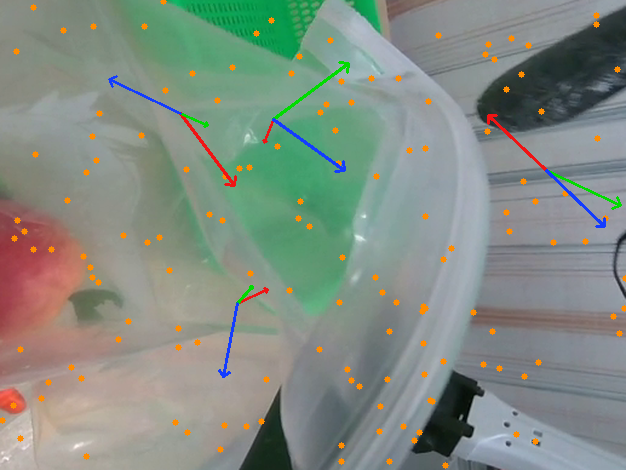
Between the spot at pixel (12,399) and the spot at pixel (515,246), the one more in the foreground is the spot at pixel (12,399).
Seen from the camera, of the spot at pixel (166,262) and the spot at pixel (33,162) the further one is the spot at pixel (166,262).
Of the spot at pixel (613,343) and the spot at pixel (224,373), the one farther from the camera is the spot at pixel (613,343).
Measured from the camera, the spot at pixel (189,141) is 36.5 centimetres away.
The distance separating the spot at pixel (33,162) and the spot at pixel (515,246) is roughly 66.8 centimetres.
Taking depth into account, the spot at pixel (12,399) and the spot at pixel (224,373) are 17.7 centimetres apart.
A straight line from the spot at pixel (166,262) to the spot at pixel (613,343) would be 65.5 centimetres long.
